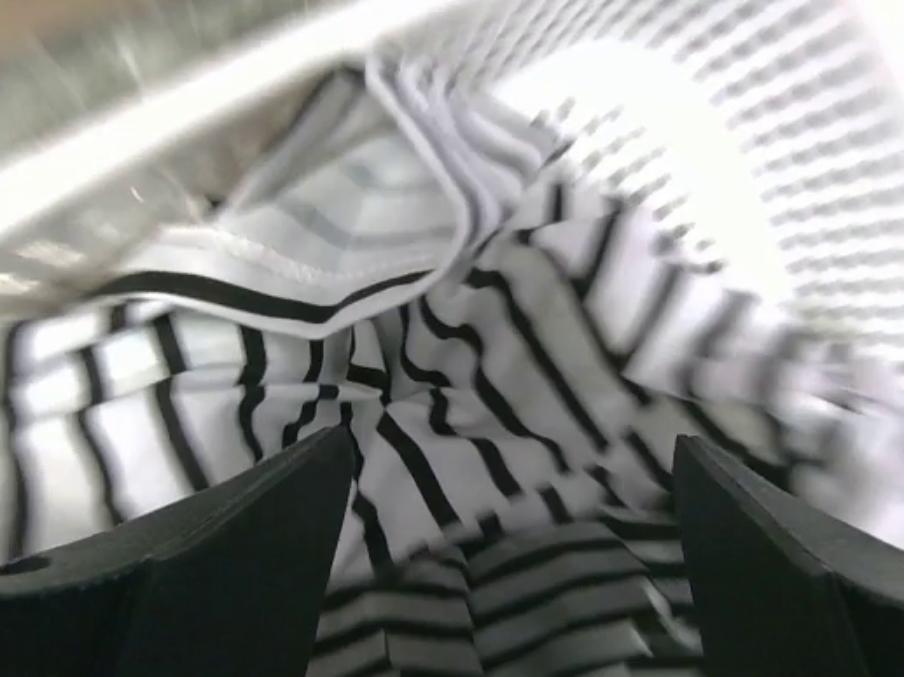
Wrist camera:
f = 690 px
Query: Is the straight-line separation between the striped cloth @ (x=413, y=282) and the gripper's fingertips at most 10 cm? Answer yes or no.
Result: Yes.
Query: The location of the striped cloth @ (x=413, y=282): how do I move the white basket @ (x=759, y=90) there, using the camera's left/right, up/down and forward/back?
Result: Left by 10.9 cm, then down by 8.1 cm, then back by 8.9 cm.
